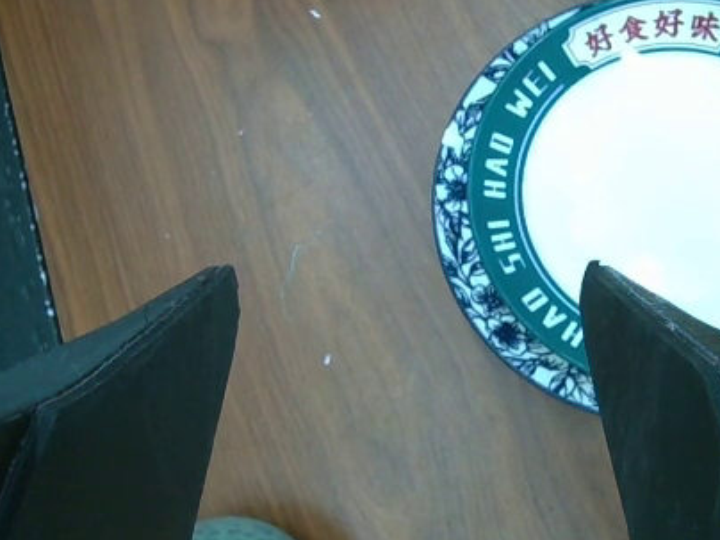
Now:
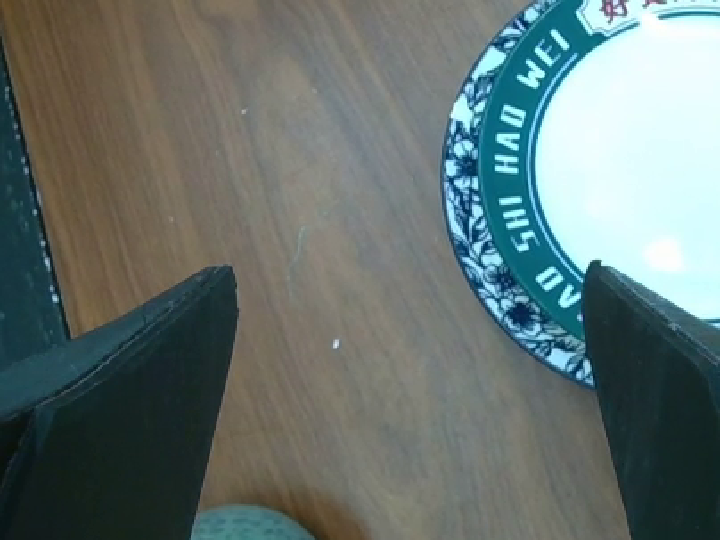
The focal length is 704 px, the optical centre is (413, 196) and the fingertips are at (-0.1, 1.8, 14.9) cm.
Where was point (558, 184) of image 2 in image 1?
[545, 209]
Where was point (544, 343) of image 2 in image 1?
[529, 361]
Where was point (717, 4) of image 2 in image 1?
[695, 41]
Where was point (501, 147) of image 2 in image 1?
[490, 172]
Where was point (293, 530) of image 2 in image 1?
out of view
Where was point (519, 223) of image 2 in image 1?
[506, 246]
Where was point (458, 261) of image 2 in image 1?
[447, 281]
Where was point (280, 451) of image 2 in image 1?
[271, 465]
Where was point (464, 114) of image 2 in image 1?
[454, 140]
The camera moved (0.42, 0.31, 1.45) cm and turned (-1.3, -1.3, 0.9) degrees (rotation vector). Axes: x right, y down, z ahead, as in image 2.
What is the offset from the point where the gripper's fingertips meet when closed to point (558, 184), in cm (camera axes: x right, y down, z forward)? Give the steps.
Match in image 1: (545, 209)
Lens distortion: small
Without the rotation = (545, 209) rotated by (1.3, 1.3, -0.9) degrees = (562, 191)
Shift in y = 191 − 184 = 7 px, too small to triangulate
Depth ≈ 34.1 cm
Right of the camera = (x − centre x) × depth / focal length = (558 − 413) × 34.1 / 704 = 7.0 cm
Down from the camera = (y − centre y) × depth / focal length = (184 − 196) × 34.1 / 704 = -0.6 cm
From the fingertips = (right, down, depth) − fingertips = (7.0, -0.6, 34.1) − (-0.1, 1.8, 14.9) = (7.1, -2.4, 19.2) cm
Is that point where the fingertips would close? no
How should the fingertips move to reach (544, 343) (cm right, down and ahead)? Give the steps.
Match in image 1: (529, 361)
Lens distortion: small
Without the rotation = (529, 361) rotated by (1.3, 1.3, -0.9) degrees = (547, 343)
Shift in x = 547 − 544 = 3 px, too small to triangulate
Depth ≈ 32.3 cm
Right of the camera = (x − centre x) × depth / focal length = (544 − 413) × 32.3 / 704 = 6.0 cm
Down from the camera = (y − centre y) × depth / focal length = (343 − 196) × 32.3 / 704 = 6.7 cm
From the fingertips = (right, down, depth) − fingertips = (6.0, 6.7, 32.3) − (-0.1, 1.8, 14.9) = (6.1, 4.9, 17.4) cm
Is that point where the fingertips would close? no
